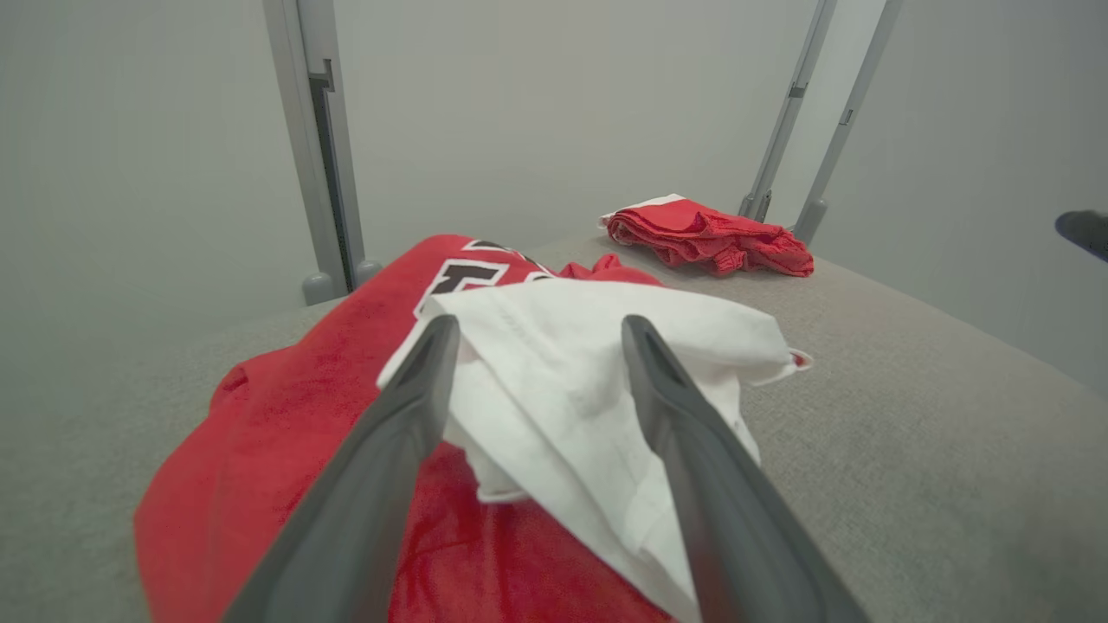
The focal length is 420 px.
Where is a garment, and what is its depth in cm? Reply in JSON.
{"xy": [705, 236], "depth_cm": 36.3}
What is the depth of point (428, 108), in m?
0.552
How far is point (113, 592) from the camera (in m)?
0.140
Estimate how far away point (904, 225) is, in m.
0.921
